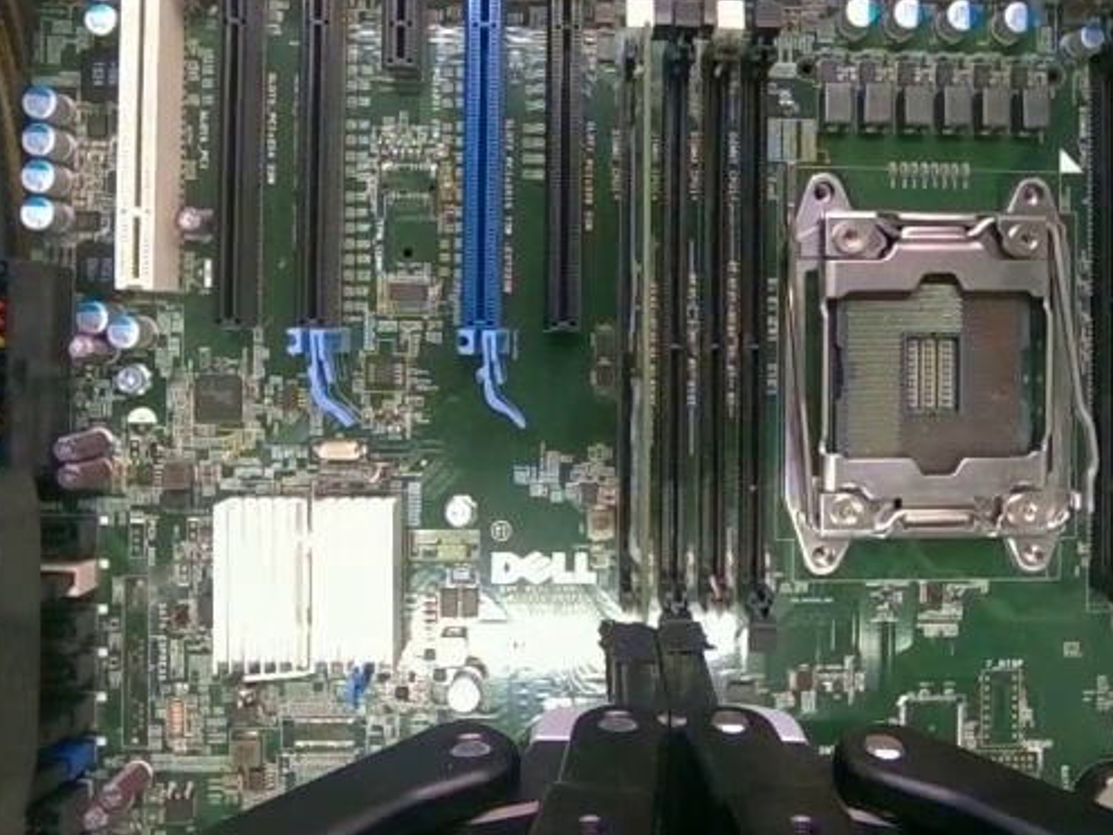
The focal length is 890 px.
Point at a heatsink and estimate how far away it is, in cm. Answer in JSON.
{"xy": [308, 589], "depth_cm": 21.5}
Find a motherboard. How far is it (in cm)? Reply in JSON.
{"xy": [701, 203], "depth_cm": 22.8}
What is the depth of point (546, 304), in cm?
22.4
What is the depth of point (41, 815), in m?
0.208
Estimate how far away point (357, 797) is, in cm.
8.2
